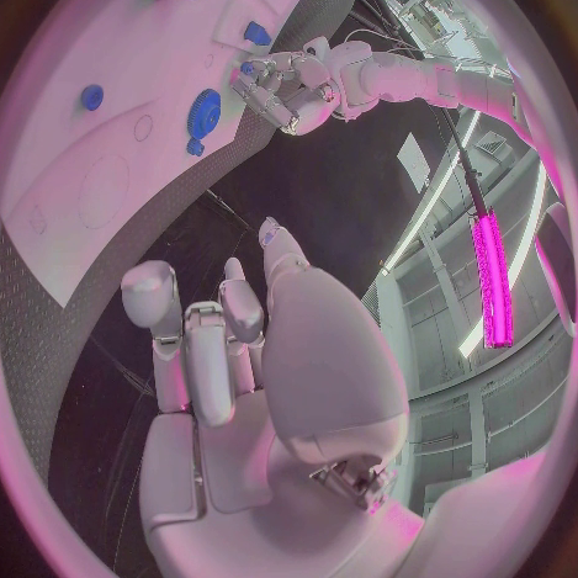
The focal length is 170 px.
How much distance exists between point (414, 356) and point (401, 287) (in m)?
1.14

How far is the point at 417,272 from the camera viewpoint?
2.62 m

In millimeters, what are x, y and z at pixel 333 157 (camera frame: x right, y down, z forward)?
(270, -632, 858)

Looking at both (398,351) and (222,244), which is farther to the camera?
(398,351)

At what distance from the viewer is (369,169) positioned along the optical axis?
87.2cm

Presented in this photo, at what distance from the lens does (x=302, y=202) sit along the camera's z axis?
3.201ft

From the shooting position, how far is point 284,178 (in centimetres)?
92.0

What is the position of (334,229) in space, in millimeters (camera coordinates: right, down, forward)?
(297, -307, 1030)

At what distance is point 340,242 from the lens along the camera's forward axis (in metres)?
1.06

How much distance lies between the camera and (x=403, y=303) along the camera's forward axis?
8.731 feet

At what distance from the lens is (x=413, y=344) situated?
233.6 cm

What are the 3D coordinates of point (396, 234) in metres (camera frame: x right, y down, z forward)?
(0.766, -0.308, 1.022)

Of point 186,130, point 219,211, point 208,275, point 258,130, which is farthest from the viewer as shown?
point 219,211

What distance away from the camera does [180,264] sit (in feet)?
2.23

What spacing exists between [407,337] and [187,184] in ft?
9.88

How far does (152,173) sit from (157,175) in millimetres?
12

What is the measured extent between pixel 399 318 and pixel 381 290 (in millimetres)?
557

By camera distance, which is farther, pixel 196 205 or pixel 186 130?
pixel 196 205

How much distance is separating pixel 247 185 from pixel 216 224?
0.924 feet

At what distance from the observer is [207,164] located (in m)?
0.27

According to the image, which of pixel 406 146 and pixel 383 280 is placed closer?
pixel 406 146

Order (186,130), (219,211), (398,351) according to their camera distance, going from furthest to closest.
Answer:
1. (398,351)
2. (219,211)
3. (186,130)

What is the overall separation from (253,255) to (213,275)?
263 mm
